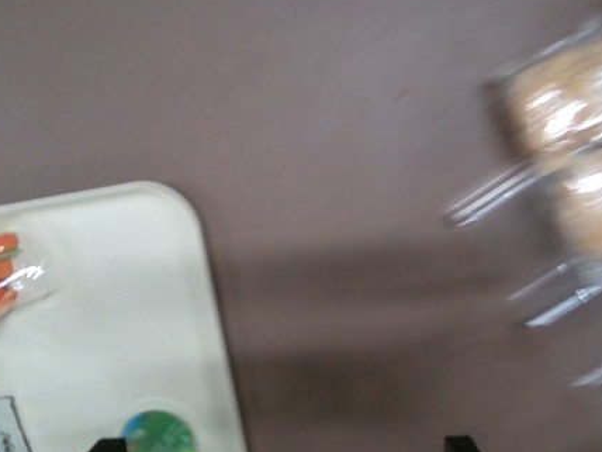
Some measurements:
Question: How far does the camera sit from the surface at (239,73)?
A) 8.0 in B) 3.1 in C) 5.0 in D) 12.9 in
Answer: D)

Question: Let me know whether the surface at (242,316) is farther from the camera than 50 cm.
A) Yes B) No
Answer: B)

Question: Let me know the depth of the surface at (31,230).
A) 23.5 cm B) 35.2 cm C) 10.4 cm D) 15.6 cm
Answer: B)

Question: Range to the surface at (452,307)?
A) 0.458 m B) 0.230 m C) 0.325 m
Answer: C)

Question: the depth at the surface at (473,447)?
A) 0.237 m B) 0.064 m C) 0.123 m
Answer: C)

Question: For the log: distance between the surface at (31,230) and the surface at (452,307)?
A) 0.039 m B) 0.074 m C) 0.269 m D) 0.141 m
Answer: C)

